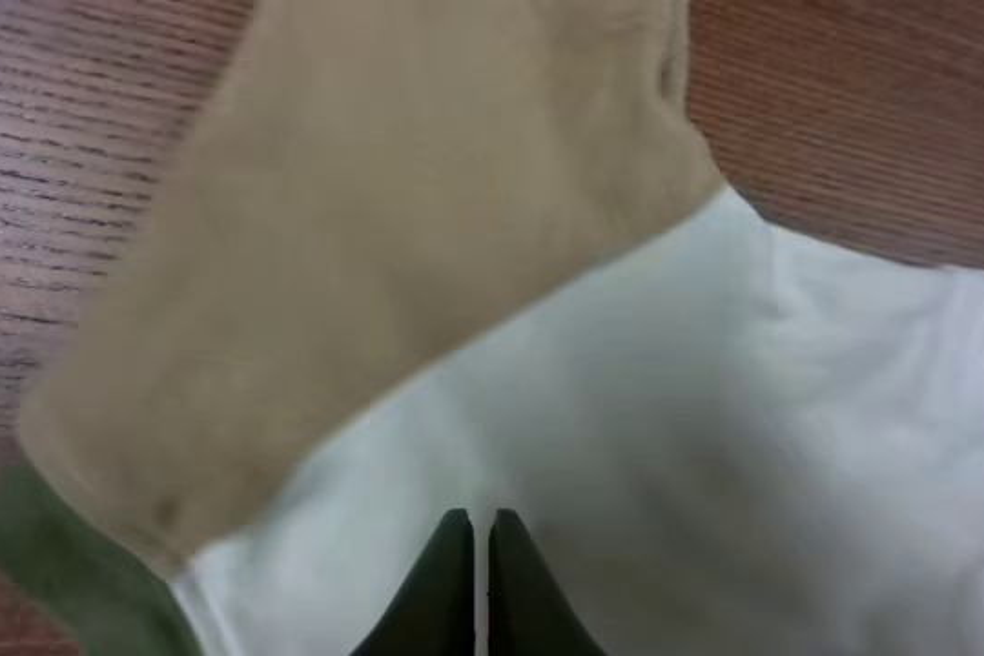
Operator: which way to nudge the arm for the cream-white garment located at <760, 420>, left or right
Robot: right
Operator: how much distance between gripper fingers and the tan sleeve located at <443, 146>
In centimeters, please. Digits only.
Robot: 7.5
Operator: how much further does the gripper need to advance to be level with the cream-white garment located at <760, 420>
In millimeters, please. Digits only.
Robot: 50
